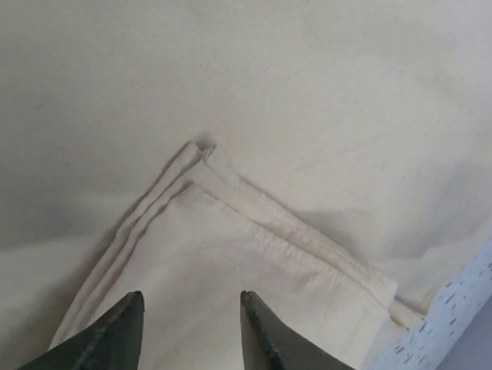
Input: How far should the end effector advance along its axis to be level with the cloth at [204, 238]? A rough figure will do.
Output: 4cm
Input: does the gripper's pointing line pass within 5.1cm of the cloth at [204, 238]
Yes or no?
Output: yes
